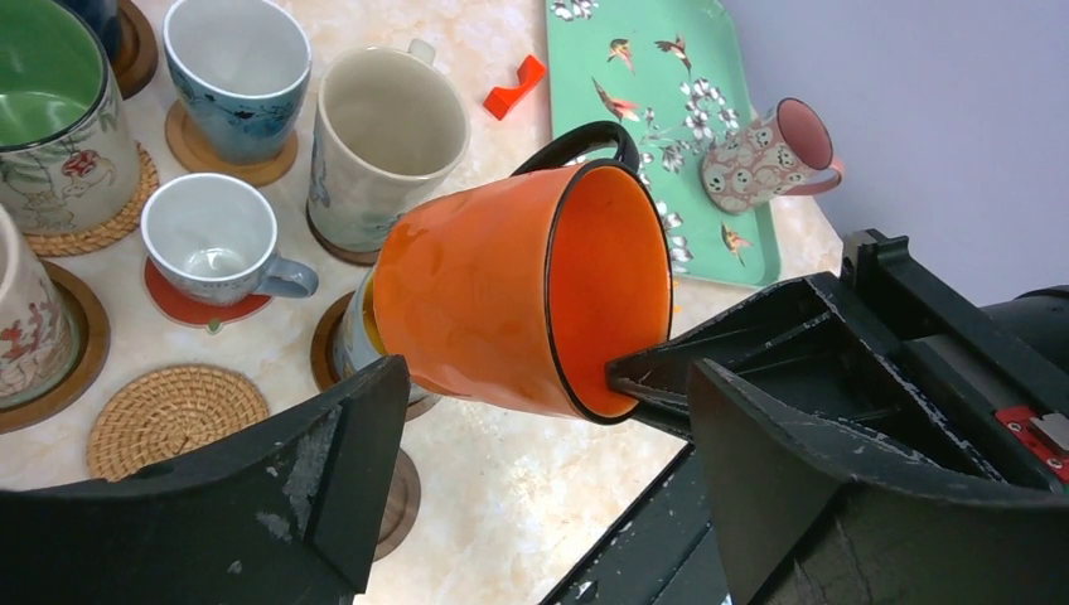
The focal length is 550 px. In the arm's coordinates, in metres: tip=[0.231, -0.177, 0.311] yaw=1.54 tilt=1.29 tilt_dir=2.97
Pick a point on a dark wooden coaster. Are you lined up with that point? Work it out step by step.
Dark wooden coaster: pixel (53, 402)
Going straight down, the gripper lands at: (513, 389)
Offset right in the image ≈ -0.189 m
Offset up in the image ≈ 0.028 m (measured parallel to the ground, though from here the point appears below the landing spot)
Image right, in the arm's axes = (cos(yaw), sin(yaw)) = (cos(1.54), sin(1.54)) = (0.031, 1.000)
Image up, in the arm's axes = (-sin(yaw), cos(yaw)) = (-1.000, 0.031)
Move = offset right · image right + offset up · image up = -0.189 · (0.031, 1.000) + 0.028 · (-1.000, 0.031) = (-0.034, -0.188) m
Target = tip + move = (0.231, -0.177) + (-0.034, -0.188) = (0.197, -0.365) m
Length of the move = √((-0.034)² + (-0.188)²) = 0.191 m
Lined up (within 0.02 m)? 0.191 ≥ 0.02, so no
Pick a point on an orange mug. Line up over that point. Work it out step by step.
Orange mug: pixel (521, 282)
Going straight down, the gripper lands at: (513, 389)
Offset right in the image ≈ -0.007 m
Offset up in the image ≈ 0.026 m
Image right, in the arm's axes = (cos(yaw), sin(yaw)) = (cos(1.54), sin(1.54)) = (0.031, 1.000)
Image up, in the arm's axes = (-sin(yaw), cos(yaw)) = (-1.000, 0.031)
Move = offset right · image right + offset up · image up = -0.007 · (0.031, 1.000) + 0.026 · (-1.000, 0.031) = (-0.026, -0.006) m
Target = tip + move = (0.231, -0.177) + (-0.026, -0.006) = (0.205, -0.183) m
Length of the move = √((-0.026)² + (-0.006)²) = 0.027 m
Lined up to begin with (within 0.02 m)? 0.027 ≥ 0.02, so no
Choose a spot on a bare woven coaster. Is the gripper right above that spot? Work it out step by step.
Bare woven coaster: pixel (187, 403)
Going straight down, the gripper lands at: (513, 389)
Offset right in the image ≈ -0.122 m
Offset up in the image ≈ 0.034 m (measured parallel to the ground, though from here the point appears below the landing spot)
Image right, in the arm's axes = (cos(yaw), sin(yaw)) = (cos(1.54), sin(1.54)) = (0.031, 1.000)
Image up, in the arm's axes = (-sin(yaw), cos(yaw)) = (-1.000, 0.031)
Move = offset right · image right + offset up · image up = -0.122 · (0.031, 1.000) + 0.034 · (-1.000, 0.031) = (-0.038, -0.121) m
Target = tip + move = (0.231, -0.177) + (-0.038, -0.121) = (0.193, -0.298) m
Length of the move = √((-0.038)² + (-0.121)²) = 0.127 m
Lined up (within 0.02 m)? 0.127 ≥ 0.02, so no
